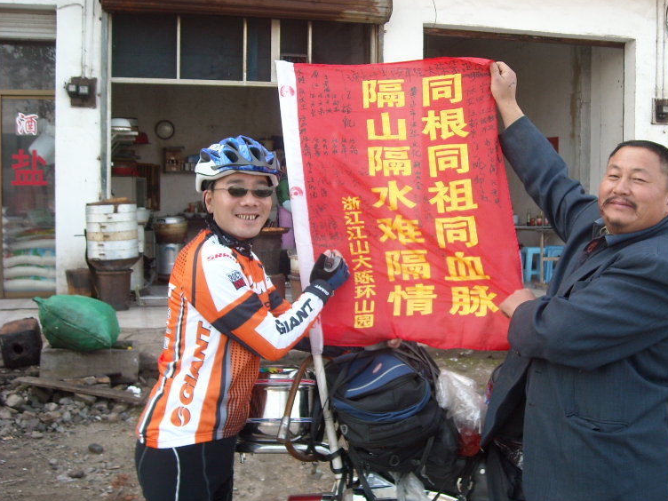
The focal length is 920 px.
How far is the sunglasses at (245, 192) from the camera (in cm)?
254.9
